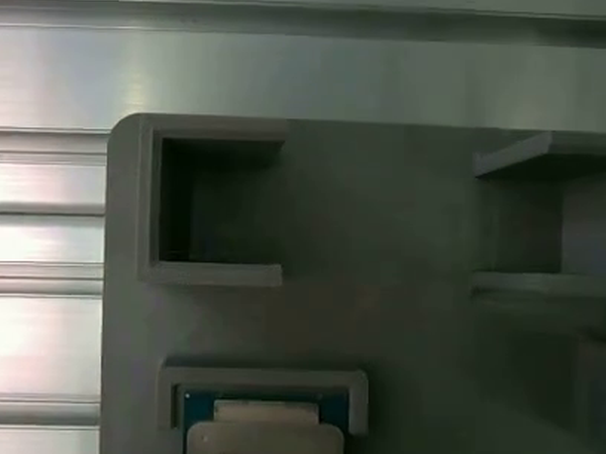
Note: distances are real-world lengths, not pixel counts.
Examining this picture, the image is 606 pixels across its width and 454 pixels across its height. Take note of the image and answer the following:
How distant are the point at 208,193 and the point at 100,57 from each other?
53mm

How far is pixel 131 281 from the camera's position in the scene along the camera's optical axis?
166 mm

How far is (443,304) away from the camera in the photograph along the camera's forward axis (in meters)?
0.178

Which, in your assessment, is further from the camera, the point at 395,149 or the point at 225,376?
the point at 395,149

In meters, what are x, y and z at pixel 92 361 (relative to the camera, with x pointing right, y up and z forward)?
(-0.063, -0.040, 0.168)

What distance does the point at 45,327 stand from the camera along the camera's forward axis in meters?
0.167

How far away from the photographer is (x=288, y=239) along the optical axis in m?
0.172

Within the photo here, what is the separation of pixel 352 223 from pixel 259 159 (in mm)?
35

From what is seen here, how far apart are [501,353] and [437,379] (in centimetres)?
2.1

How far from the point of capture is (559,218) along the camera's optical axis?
18.2 cm

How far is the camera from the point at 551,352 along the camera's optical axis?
0.598ft

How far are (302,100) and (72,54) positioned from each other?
70 mm

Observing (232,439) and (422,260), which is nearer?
(232,439)

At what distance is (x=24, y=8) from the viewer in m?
0.171

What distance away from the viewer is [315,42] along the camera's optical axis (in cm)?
18.2

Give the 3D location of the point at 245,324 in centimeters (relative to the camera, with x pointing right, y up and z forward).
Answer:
(-1.7, -2.8, 16.9)

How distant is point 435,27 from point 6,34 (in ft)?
0.425

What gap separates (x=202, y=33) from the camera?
0.581ft

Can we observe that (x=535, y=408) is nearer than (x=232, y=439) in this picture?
No

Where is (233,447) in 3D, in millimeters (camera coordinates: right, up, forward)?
(-18, -59, 153)
